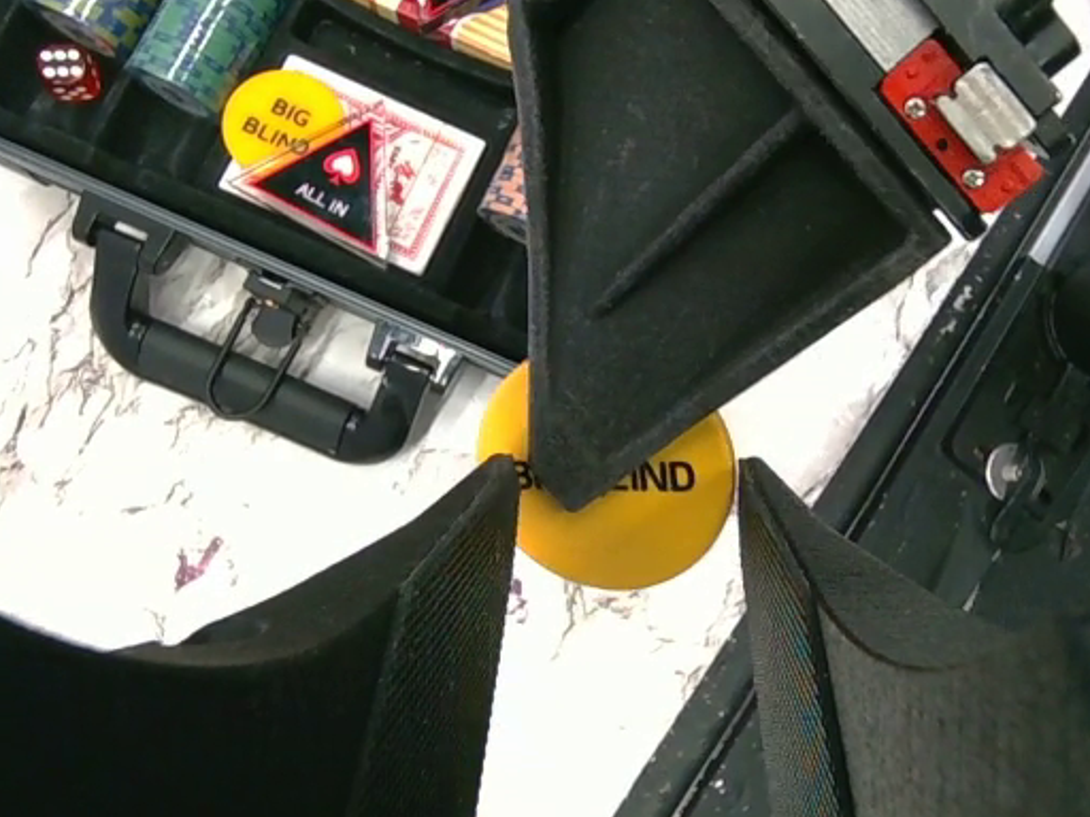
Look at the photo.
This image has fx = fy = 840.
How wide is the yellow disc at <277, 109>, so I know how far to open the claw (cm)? 4.8 cm.
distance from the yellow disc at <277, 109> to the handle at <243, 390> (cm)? 11.7 cm.
